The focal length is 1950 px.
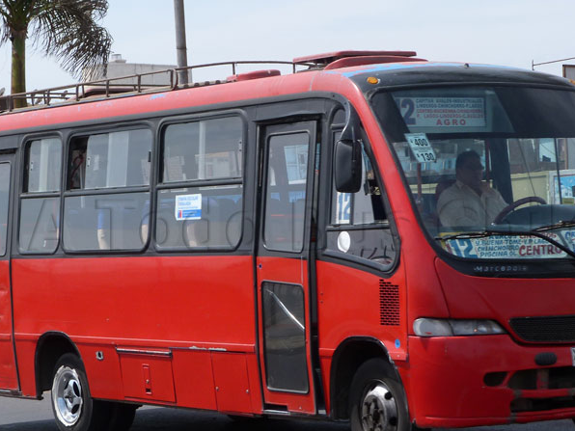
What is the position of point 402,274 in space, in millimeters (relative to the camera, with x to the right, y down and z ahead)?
(736, 376, 12455)

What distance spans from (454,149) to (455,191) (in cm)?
35

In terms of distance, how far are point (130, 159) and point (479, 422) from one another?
17.7 ft

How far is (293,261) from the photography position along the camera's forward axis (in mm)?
13910

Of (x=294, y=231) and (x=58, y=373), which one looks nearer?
(x=294, y=231)

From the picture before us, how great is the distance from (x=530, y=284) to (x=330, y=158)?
1.93 meters

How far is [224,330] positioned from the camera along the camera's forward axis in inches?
588

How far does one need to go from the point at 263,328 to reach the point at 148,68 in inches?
2145

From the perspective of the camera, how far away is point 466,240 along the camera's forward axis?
12520 millimetres

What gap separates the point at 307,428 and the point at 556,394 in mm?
5568

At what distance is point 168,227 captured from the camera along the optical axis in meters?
15.9

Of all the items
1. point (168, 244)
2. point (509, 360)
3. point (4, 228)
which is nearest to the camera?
point (509, 360)

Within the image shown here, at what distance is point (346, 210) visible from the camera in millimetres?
13406

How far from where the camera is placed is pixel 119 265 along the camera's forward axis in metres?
16.6

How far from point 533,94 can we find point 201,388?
370 cm

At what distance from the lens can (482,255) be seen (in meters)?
12.4

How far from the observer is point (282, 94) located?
1445 centimetres

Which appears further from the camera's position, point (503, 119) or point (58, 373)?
point (58, 373)

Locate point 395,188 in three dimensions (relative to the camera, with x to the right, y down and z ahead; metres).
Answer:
(0.70, -0.18, 12.73)

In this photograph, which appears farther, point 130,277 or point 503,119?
point 130,277

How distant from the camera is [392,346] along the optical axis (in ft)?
41.3

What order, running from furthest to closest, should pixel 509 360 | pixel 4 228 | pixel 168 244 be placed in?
pixel 4 228 → pixel 168 244 → pixel 509 360

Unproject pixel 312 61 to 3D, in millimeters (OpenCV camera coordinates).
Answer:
(190, -1192, 15086)
